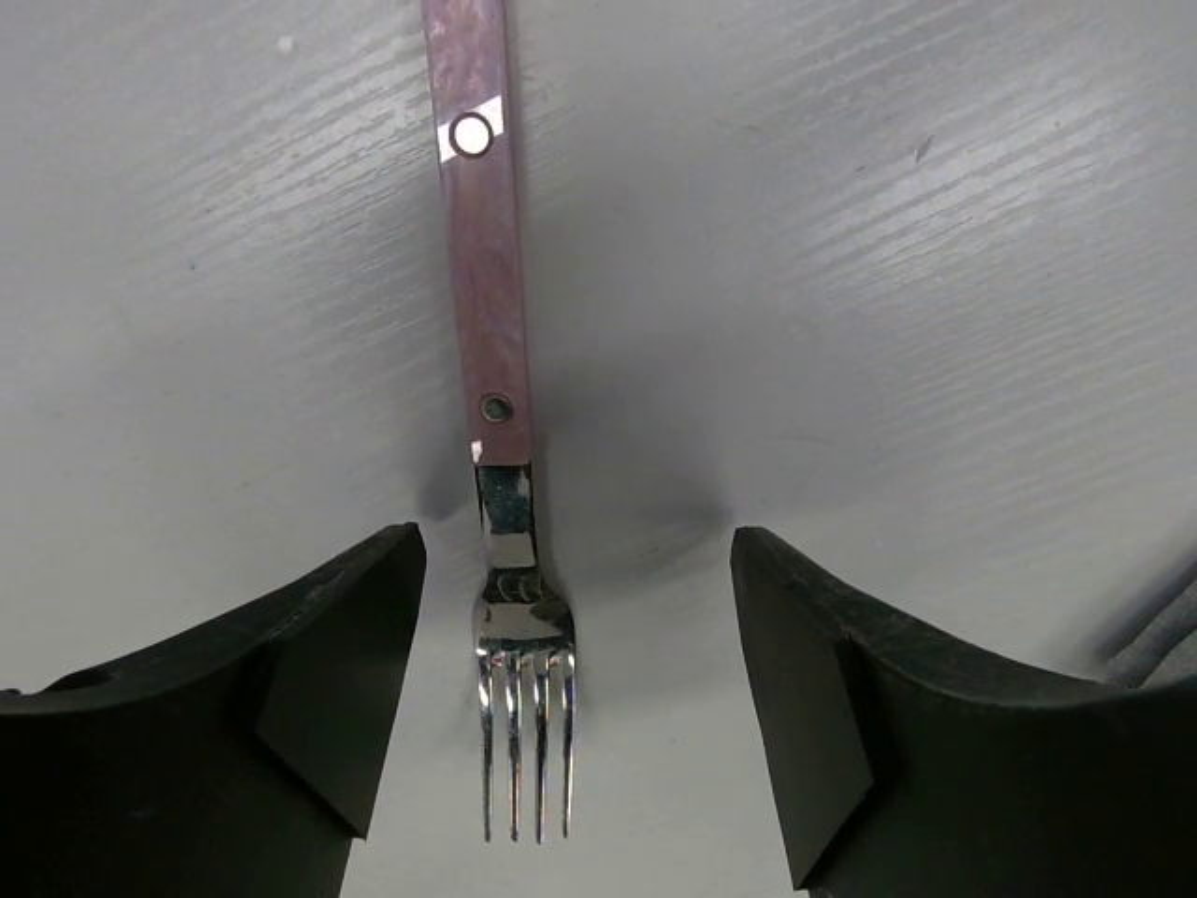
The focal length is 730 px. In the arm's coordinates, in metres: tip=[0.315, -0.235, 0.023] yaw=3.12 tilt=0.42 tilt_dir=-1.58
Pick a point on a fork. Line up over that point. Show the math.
Fork: at (526, 650)
Going straight down, the gripper lands at: (576, 513)
Error right in the picture ≈ -0.012 m
Error up in the picture ≈ -0.035 m
Picture right, in the arm's axes = (cos(yaw), sin(yaw)) = (cos(3.12), sin(3.12)) = (-1.000, 0.022)
Picture up, in the arm's axes = (-sin(yaw), cos(yaw)) = (-0.022, -1.000)
Move = error right × picture right + error up × picture up = -0.012 × (-1.000, 0.022) + (-0.035) × (-0.022, -1.000) = (0.013, 0.035) m
New position = tip + move = (0.315, -0.235) + (0.013, 0.035) = (0.328, -0.200) m
Length of the move = √(0.013² + 0.035²) = 0.037 m
Lined up to begin with (within 0.02 m)? 0.037 ≥ 0.02, so no
